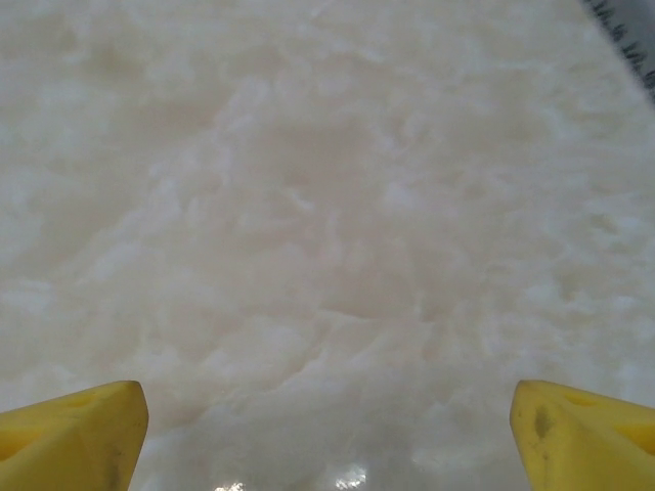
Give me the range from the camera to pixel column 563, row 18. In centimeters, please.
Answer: 29.8cm.
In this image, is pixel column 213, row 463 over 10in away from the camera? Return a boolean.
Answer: False
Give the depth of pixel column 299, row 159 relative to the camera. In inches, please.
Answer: 8.3in.
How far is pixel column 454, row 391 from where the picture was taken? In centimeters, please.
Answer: 16.4cm.
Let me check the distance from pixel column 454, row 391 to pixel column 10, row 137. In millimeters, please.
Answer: 243mm.
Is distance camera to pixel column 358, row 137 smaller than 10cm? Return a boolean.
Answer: False
